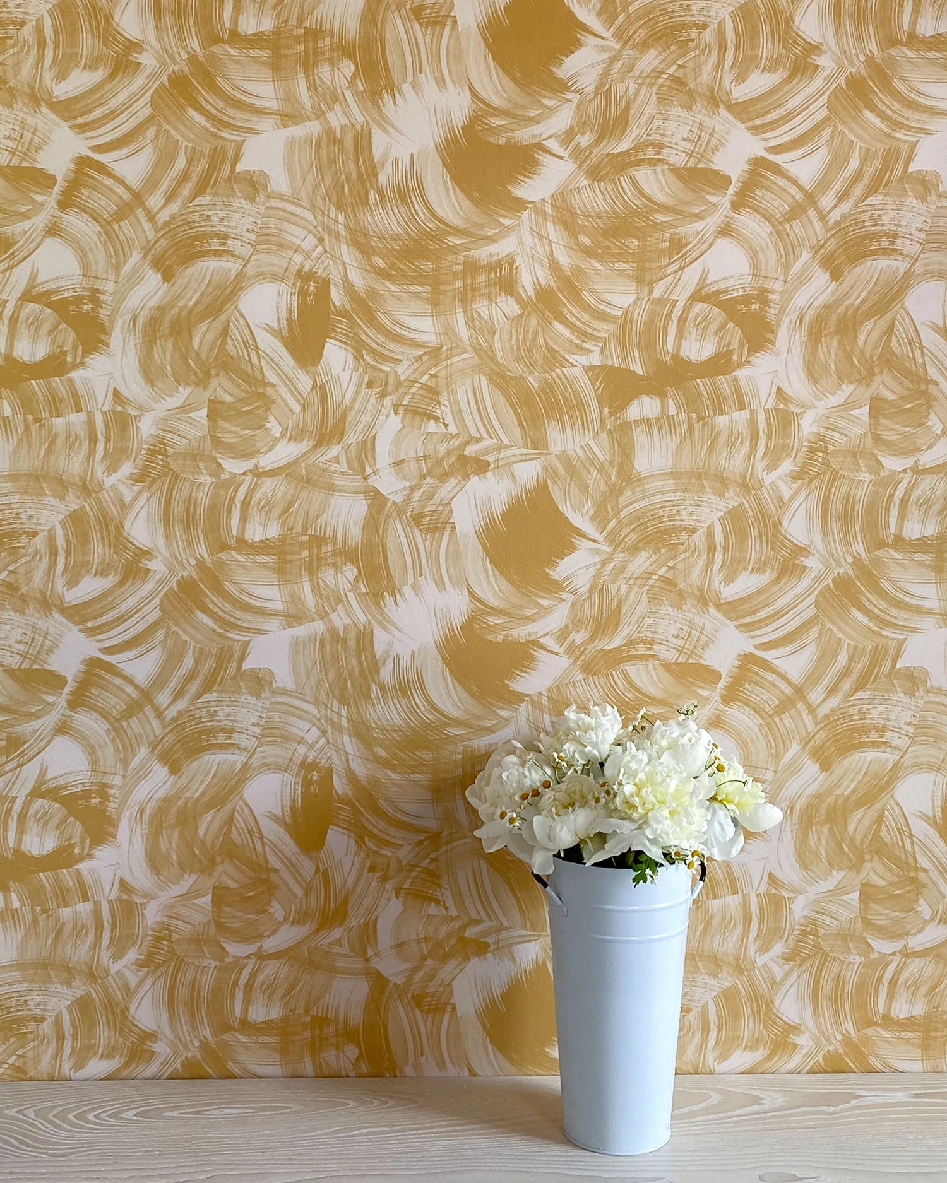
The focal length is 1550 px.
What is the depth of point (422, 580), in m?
1.87
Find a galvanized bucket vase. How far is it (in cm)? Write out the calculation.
Pixel: (618, 1000)
Opposite edges: (618, 870), (618, 1154)
Apparent size = 1154 − 870 = 284 px
Real size ≈ 31.3 cm
Distance = focal length × real size / apparent size = 1550 × 31.3 / 284 = 170.8 cm
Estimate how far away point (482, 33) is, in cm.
181.8
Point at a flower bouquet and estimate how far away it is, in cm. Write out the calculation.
Pixel: (626, 908)
Opposite edges: (608, 705), (619, 1153)
Apparent size = √((619 − 608)² + (1153 − 705)²) = 448 px
Real size ≈ 49.0 cm
Distance = focal length × real size / apparent size = 1550 × 49.0 / 448 = 169.5 cm
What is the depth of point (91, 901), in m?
1.88
